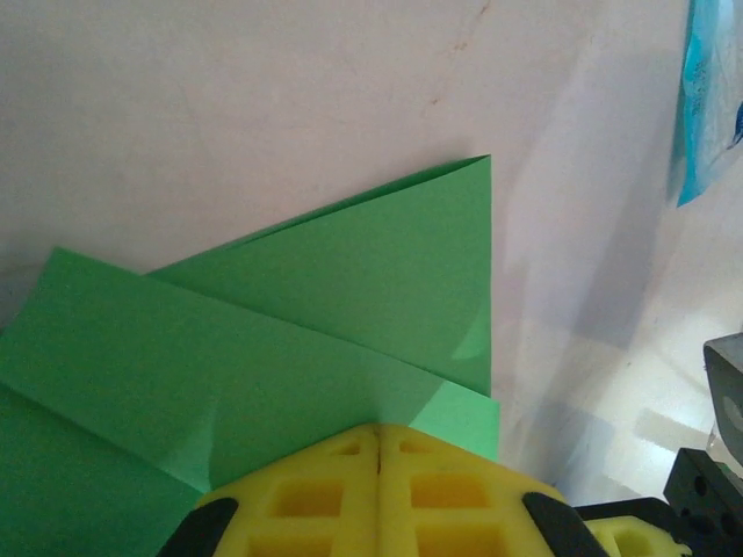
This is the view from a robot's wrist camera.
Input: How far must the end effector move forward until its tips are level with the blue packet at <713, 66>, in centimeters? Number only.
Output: 13.1
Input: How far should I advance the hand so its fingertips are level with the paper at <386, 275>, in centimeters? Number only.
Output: 0.7
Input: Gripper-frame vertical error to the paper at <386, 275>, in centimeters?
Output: up by 3.6
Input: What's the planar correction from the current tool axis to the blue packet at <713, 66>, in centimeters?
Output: right by 13.3, up by 7.0
